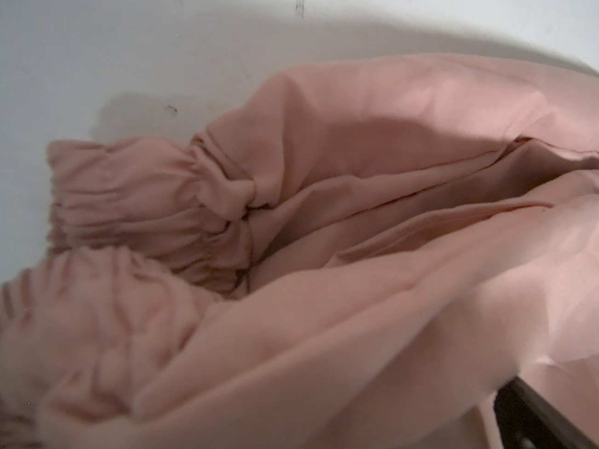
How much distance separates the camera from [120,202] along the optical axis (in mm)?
88

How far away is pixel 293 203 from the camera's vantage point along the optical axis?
4.02 inches

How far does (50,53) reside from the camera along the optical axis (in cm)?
9.4

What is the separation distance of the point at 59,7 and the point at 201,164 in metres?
0.055

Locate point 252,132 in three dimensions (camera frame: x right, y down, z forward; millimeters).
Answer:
(-13, -25, 94)

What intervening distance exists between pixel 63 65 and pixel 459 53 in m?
0.141

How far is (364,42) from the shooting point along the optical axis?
4.53 inches

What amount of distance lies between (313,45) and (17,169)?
9.3cm

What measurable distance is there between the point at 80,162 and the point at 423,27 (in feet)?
0.420

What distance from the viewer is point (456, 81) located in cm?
10.4

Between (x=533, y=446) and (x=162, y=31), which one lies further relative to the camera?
(x=162, y=31)

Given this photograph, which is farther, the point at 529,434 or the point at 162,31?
the point at 162,31

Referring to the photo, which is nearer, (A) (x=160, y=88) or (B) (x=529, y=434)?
(B) (x=529, y=434)

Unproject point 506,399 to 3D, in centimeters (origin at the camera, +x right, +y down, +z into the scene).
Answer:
(6.0, 4.7, 8.3)

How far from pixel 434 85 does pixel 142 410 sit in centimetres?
11.6

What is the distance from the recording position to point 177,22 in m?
0.101

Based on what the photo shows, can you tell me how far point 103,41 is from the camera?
9.6 centimetres

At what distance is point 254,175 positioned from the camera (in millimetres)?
96

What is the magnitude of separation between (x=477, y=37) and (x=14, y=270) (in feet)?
0.606

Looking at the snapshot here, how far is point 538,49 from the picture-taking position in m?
0.141

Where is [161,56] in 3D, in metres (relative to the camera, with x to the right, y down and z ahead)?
(-0.041, -0.048, 0.100)
